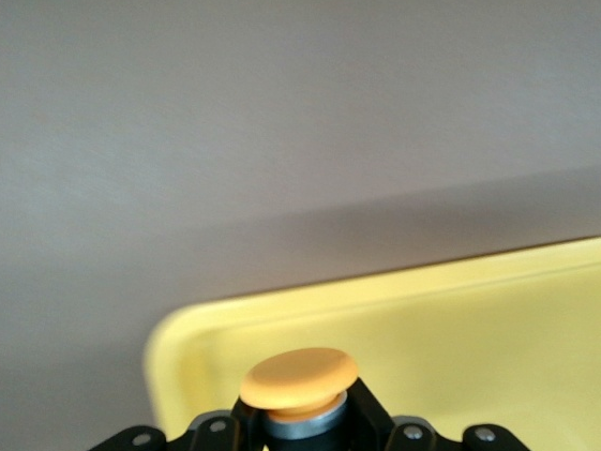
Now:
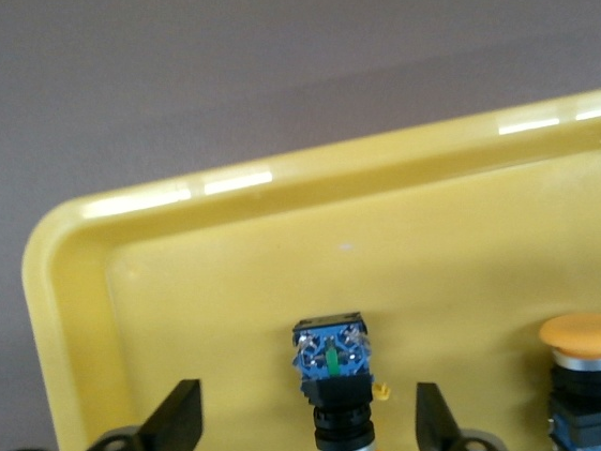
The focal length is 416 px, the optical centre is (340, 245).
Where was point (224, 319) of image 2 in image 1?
hidden
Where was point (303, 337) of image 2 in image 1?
hidden
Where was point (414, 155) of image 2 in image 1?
[486, 278]
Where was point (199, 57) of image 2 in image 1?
[296, 167]
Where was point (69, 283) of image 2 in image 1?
[189, 370]
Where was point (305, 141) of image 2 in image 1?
[386, 245]
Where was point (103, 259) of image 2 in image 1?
[209, 343]
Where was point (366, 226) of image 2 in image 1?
[433, 317]
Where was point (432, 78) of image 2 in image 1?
[493, 197]
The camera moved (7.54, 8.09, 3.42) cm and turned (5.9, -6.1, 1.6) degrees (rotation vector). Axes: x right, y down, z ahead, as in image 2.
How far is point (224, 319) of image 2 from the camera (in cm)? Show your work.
Same point in image 1: hidden, so can't triangulate
Depth by eye: about 22.4 cm
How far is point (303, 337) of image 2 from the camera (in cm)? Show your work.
Same point in image 1: hidden, so can't triangulate
Depth by eye: about 19.6 cm
